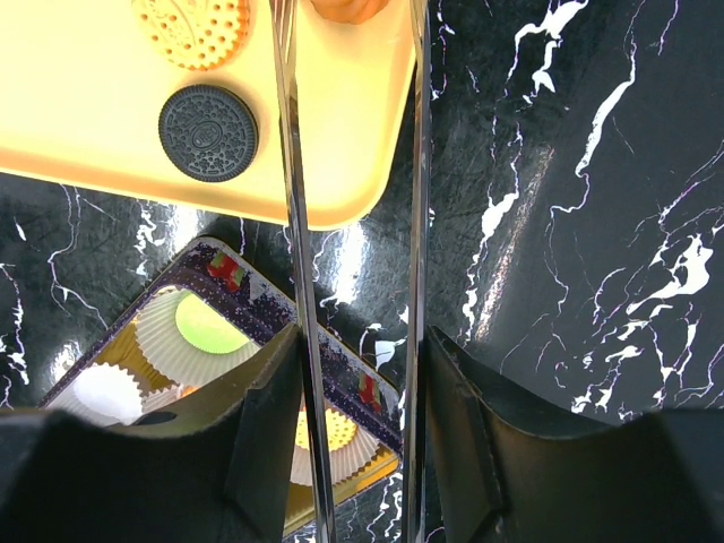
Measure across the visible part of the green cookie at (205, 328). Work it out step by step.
Actual size ~ 4.1 cm
Edges: (178, 307), (233, 351)
Size in the image = sqrt((233 - 178)**2 + (351 - 307)**2) = 70 px
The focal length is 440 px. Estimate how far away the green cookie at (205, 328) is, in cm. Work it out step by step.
Distance = focal length * actual size / size in the image = 440 * 4.1 / 70 = 25.8 cm
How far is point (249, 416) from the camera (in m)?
0.08
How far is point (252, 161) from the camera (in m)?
0.22
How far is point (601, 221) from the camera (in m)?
0.24
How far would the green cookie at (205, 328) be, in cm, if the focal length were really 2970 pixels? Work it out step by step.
Distance = focal length * actual size / size in the image = 2970 * 4.1 / 70 = 174.0 cm
